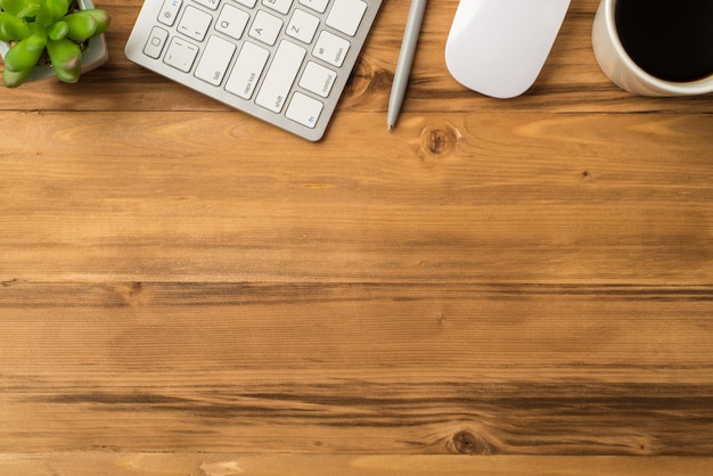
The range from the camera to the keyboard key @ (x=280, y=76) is 616mm.
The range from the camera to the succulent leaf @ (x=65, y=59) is 572mm.
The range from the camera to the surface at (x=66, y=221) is 626mm.
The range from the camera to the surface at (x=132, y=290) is 627mm.
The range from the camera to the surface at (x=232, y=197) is 624mm.
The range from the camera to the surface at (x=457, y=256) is 623mm.
